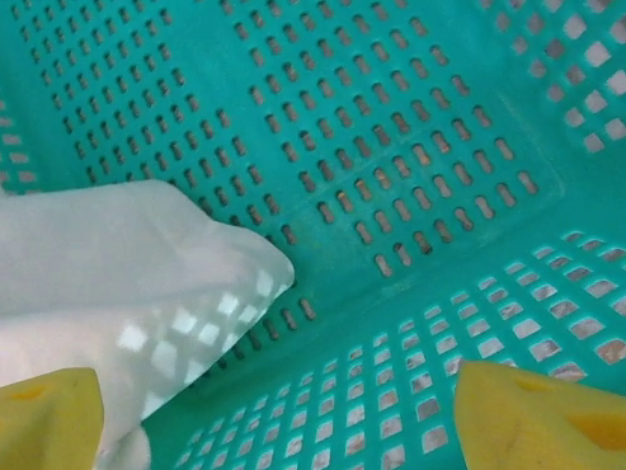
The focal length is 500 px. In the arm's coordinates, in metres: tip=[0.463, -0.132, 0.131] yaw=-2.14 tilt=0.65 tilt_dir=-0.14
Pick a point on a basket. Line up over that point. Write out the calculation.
Basket: at (375, 88)
Where the gripper would land: (375, 315)
Error right in the image ≈ 0.005 m
Error up in the image ≈ 0.115 m
Image right, in the arm's axes = (cos(yaw), sin(yaw)) = (cos(-2.14), sin(-2.14)) = (-0.539, -0.842)
Image up, in the arm's axes = (-sin(yaw), cos(yaw)) = (0.842, -0.539)
Move = error right × image right + error up × image up = 0.005 × (-0.539, -0.842) + 0.115 × (0.842, -0.539) = (0.094, -0.066) m
Goal = tip + move = (0.463, -0.132) + (0.094, -0.066) = (0.557, -0.198) m
Length of the move = √(0.094² + (-0.066)²) = 0.115 m
Lined up to begin with (within 0.02 m)? 0.115 ≥ 0.02, so no
